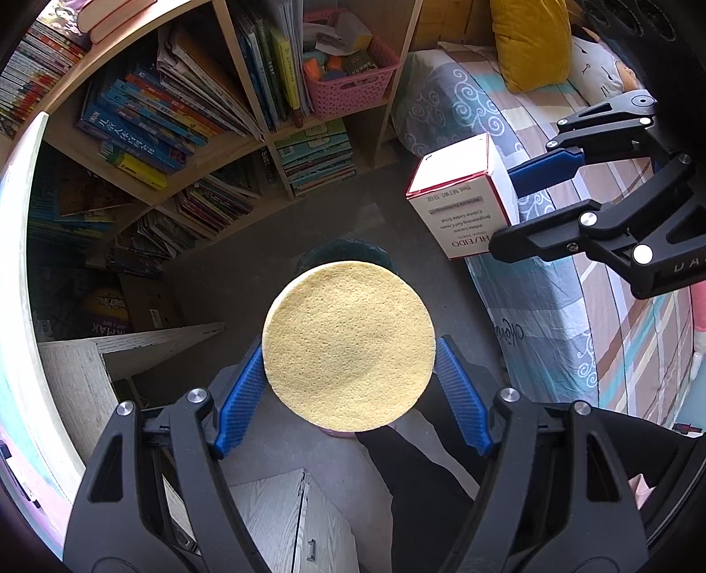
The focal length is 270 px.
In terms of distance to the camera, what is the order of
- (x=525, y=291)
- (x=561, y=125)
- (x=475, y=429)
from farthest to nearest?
(x=525, y=291) > (x=561, y=125) > (x=475, y=429)

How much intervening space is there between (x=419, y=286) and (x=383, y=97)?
1.881ft

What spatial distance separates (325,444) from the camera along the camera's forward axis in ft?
2.51

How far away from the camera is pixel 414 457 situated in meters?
0.47

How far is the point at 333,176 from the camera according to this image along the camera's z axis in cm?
80.0

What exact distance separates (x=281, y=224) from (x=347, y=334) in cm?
79.8

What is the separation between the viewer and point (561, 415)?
59mm

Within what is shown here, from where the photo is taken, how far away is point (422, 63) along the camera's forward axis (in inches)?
18.54

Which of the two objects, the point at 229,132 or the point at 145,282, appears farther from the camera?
the point at 145,282

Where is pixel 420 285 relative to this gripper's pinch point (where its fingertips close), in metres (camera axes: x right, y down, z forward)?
(0.211, -0.003, 0.727)

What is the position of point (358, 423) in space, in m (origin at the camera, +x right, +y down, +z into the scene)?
(0.002, 0.062, 0.102)

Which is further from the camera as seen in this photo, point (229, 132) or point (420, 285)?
point (420, 285)

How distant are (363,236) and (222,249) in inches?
18.29

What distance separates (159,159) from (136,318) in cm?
39.4

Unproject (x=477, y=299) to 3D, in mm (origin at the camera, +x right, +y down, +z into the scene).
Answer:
(421, 83, 866)

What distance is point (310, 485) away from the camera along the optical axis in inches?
26.20

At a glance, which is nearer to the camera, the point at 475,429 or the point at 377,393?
the point at 475,429

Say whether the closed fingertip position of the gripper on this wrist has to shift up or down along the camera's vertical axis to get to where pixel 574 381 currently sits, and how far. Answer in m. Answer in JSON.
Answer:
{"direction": "down", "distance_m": 0.207}

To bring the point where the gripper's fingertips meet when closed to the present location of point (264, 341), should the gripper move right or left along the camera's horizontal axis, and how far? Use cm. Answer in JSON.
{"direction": "left", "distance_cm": 3.3}

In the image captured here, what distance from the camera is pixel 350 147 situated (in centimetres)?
67.8

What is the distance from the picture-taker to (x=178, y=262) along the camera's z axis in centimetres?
78.8

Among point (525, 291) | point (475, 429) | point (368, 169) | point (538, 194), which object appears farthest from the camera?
point (368, 169)

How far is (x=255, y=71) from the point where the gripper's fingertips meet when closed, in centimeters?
42.5

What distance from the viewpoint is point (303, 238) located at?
846 millimetres

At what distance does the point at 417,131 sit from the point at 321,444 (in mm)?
984

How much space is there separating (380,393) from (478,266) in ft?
2.22

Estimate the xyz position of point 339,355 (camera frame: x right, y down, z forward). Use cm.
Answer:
(-0.6, 3.1, 10.2)
